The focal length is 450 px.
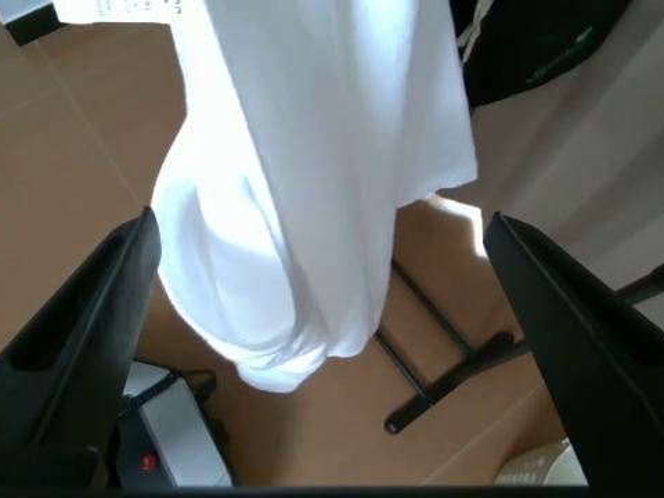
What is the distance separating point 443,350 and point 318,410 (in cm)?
36.3

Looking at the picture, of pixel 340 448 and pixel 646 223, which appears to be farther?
pixel 340 448

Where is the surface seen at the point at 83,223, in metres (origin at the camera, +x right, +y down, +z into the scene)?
(-0.739, -0.077, 1.274)

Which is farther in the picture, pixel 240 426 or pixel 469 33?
pixel 240 426

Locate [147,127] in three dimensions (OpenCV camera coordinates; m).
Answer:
(-0.601, -0.395, 1.410)

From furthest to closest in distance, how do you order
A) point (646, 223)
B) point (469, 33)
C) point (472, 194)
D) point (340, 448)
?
point (472, 194), point (340, 448), point (646, 223), point (469, 33)

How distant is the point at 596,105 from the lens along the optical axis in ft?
2.85

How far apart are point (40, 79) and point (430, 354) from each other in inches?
61.38

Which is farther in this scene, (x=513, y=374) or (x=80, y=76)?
(x=80, y=76)

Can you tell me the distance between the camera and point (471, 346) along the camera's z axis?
4.006 feet

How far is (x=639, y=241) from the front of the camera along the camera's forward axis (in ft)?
3.15

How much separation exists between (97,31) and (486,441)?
1825 mm

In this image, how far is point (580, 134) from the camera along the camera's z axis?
93.1 centimetres

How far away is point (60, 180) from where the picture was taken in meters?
1.32

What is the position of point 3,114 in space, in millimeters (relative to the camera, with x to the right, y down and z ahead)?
(-1103, -454, 1404)

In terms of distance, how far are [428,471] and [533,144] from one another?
807 mm

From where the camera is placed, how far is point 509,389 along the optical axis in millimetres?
1188

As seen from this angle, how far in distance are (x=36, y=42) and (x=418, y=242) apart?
4.996ft

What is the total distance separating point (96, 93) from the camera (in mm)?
1454

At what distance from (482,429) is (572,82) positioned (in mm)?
808

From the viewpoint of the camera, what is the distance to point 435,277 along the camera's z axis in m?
1.30

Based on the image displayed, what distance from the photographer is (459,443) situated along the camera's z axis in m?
1.13

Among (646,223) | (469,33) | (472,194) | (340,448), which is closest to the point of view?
(469,33)
